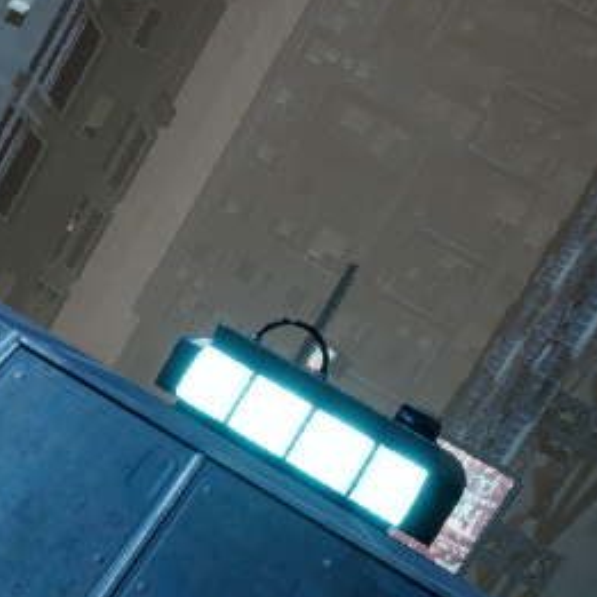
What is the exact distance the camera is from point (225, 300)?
40878mm

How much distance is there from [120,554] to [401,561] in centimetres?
79

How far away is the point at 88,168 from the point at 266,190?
19712 mm

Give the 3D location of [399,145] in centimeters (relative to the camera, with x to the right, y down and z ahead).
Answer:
(462, -723, 4109)

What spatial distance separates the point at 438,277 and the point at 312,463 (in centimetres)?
3761

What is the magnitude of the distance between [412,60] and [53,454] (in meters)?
47.2

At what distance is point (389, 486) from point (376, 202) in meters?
38.0

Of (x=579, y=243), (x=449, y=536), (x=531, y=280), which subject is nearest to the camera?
(x=449, y=536)

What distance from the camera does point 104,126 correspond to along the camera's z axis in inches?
894

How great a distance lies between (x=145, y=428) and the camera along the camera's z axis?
2.04m

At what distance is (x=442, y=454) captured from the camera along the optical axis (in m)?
3.05

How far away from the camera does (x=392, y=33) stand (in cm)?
4696

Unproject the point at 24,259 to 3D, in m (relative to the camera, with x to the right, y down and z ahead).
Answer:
(-8.40, -1.17, 21.92)

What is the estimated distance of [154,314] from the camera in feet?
134

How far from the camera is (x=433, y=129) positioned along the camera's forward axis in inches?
1686

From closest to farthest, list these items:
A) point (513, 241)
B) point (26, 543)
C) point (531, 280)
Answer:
point (26, 543) → point (531, 280) → point (513, 241)

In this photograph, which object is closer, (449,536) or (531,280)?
(449,536)

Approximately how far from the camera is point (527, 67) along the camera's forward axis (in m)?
41.9

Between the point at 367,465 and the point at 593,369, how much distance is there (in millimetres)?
21348

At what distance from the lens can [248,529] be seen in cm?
193

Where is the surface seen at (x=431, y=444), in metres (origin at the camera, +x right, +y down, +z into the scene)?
(0.52, 0.61, 3.06)

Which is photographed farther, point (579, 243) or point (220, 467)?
point (579, 243)
